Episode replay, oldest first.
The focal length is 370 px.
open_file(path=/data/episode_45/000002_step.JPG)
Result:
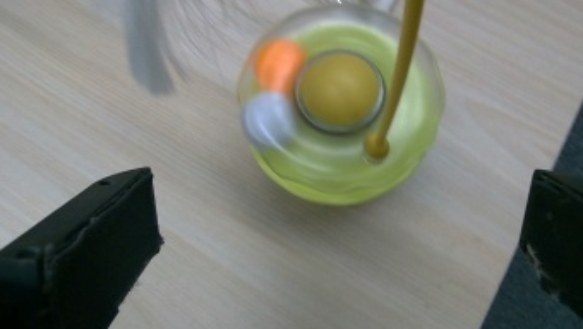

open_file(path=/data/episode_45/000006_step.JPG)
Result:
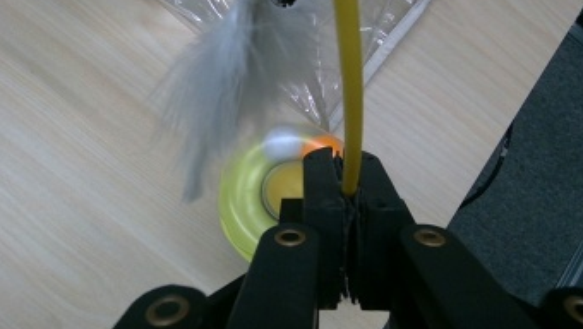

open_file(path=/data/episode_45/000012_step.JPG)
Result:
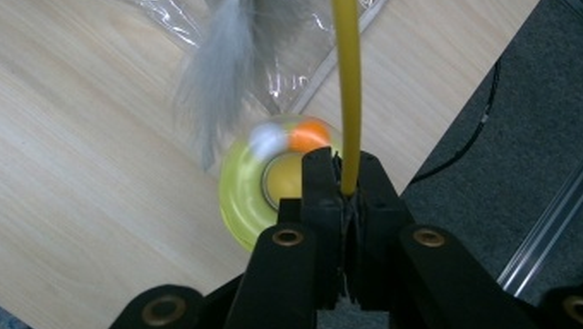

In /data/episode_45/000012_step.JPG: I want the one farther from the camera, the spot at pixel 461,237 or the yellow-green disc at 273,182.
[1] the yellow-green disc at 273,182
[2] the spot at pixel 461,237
2
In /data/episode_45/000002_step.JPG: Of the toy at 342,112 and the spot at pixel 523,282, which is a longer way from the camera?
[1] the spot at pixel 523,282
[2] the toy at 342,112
1
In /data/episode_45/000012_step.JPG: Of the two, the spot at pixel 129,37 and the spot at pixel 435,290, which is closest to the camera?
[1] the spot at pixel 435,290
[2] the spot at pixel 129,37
1
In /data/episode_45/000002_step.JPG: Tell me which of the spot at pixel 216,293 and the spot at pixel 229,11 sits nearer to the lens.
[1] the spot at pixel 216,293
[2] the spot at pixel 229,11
1
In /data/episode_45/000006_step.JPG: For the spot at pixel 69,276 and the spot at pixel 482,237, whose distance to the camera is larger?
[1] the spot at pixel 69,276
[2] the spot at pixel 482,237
2
